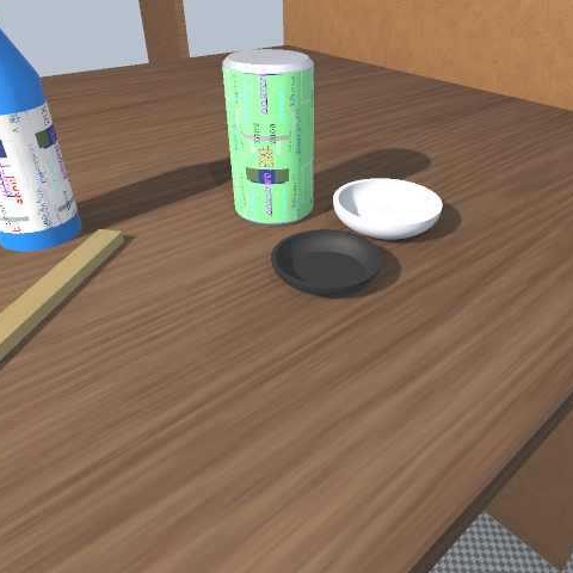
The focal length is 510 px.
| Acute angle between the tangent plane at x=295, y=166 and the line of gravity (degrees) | 0 |
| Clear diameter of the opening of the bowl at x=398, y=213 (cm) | 7.8 |
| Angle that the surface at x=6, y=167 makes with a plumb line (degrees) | 0 |
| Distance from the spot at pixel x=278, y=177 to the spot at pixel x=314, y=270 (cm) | 8.4 |
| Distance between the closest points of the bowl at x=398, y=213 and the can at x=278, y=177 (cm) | 1.9 |
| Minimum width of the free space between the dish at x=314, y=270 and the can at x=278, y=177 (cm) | 3.9 |
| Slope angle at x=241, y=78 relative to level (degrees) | 90 |
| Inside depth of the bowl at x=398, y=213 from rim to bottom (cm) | 1.7 |
